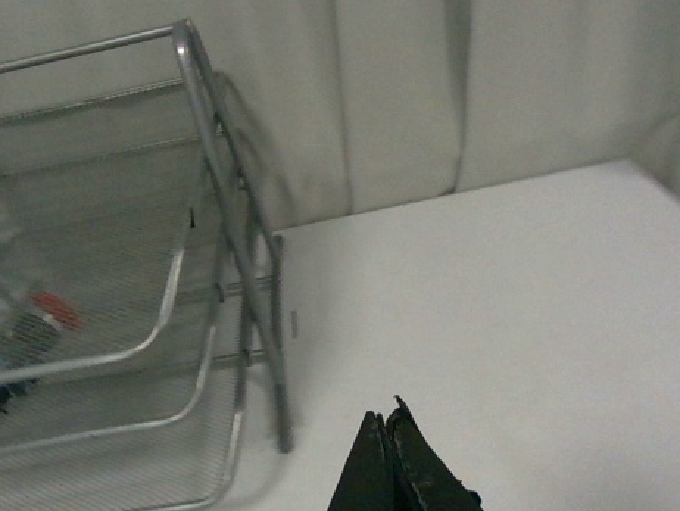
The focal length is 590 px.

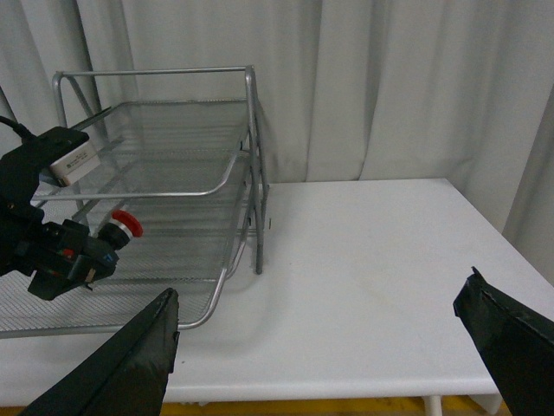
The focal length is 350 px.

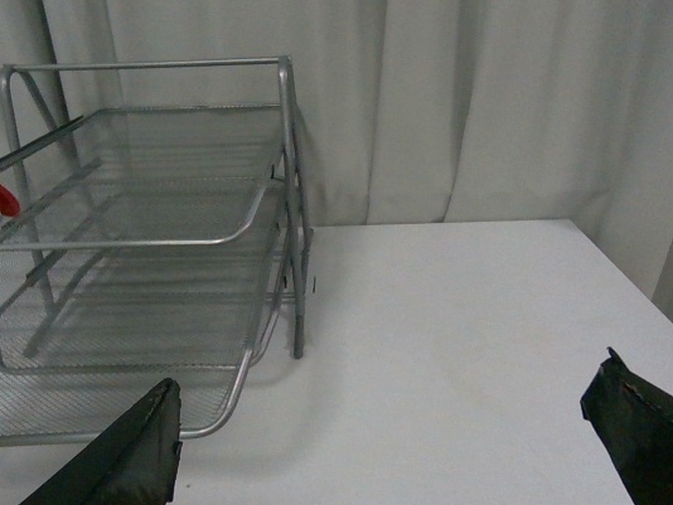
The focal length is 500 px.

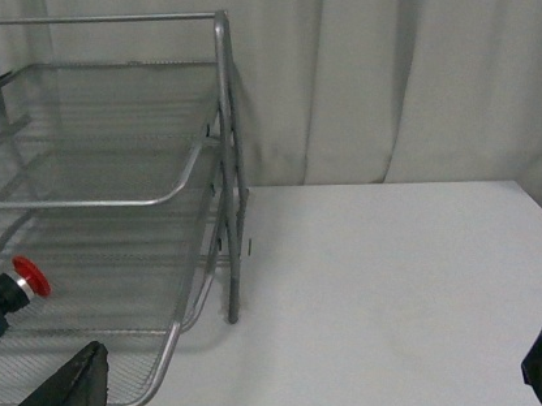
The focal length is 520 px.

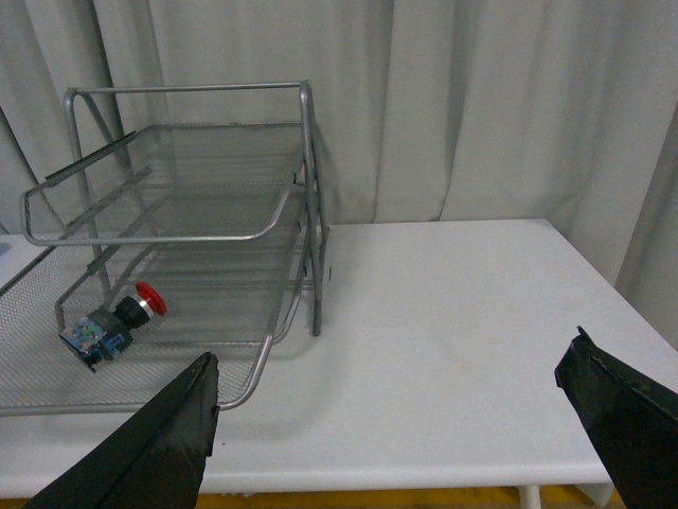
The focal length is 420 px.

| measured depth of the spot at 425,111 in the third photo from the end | 641mm |
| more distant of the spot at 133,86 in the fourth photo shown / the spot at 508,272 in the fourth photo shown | The spot at 133,86 in the fourth photo shown |
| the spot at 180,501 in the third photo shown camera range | 358mm |
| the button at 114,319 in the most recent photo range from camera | 344mm |
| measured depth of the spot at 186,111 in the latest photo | 619mm |
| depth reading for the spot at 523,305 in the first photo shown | 529mm |
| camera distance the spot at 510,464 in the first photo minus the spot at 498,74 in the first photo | -157mm |
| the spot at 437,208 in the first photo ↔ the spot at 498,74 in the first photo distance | 166mm |
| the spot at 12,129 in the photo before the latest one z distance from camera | 609mm |
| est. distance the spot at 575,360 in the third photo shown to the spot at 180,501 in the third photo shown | 378mm |
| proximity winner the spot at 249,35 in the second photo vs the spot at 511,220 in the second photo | The spot at 249,35 in the second photo |
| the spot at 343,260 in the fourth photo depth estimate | 581mm |
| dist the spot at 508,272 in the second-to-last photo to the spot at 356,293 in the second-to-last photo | 172mm |
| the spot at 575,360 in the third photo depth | 488mm |
